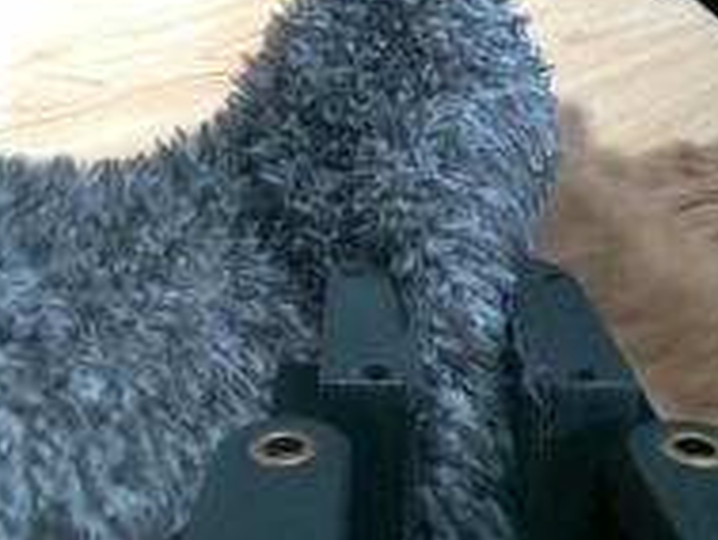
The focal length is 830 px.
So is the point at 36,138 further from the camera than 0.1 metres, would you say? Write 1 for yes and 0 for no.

1

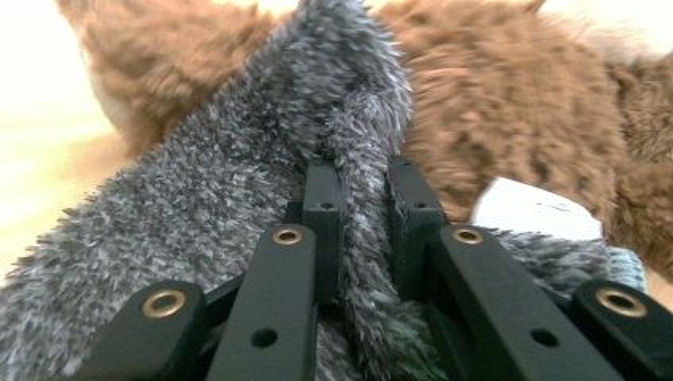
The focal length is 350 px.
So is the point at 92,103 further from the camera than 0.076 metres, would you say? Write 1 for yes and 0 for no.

1

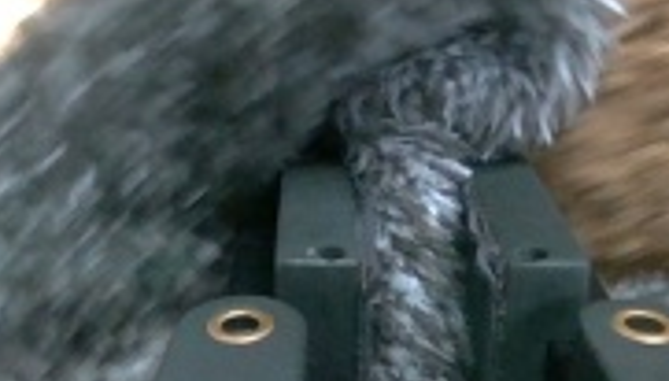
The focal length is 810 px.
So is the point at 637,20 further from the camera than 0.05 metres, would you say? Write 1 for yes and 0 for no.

1

